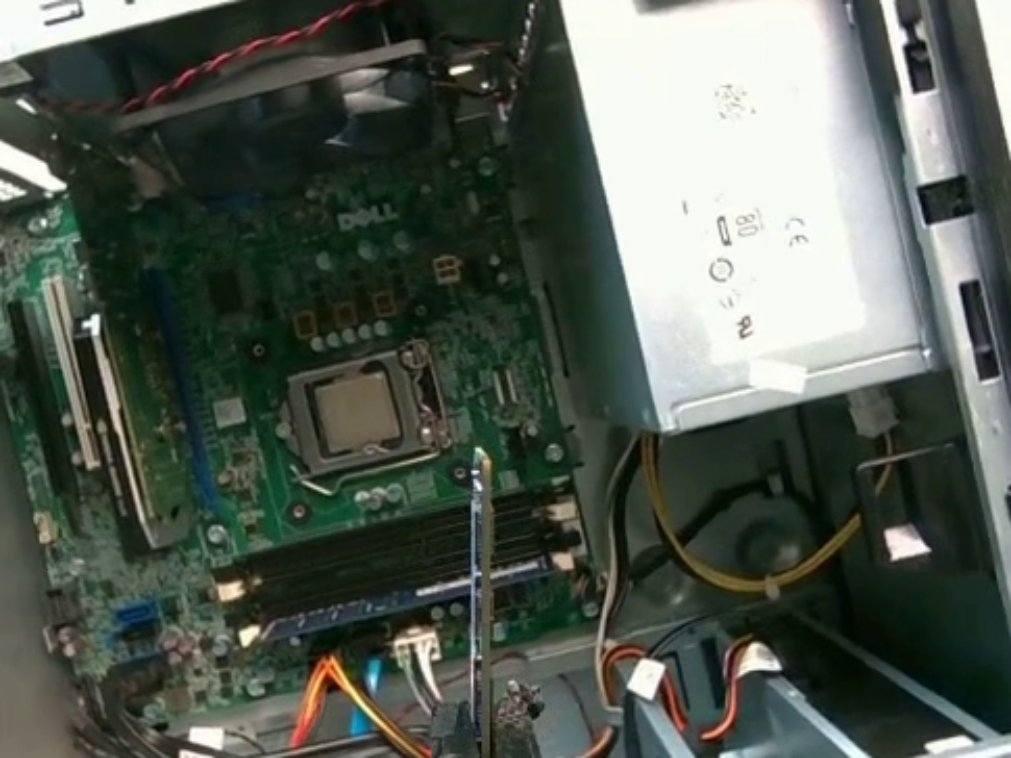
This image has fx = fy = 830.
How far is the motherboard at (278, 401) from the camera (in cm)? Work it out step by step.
Real size ≈ 24.4 cm
Opposite edges: (20, 459), (545, 343)
Size in pixels = sqrt((545 - 20)^2 + (459 - 343)^2) = 538 px
Depth = focal length * real size / size in pixels = 830 * 24.4 / 538 = 37.6 cm
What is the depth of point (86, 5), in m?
0.213
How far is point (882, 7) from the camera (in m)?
0.214
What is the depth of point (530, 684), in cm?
38.4
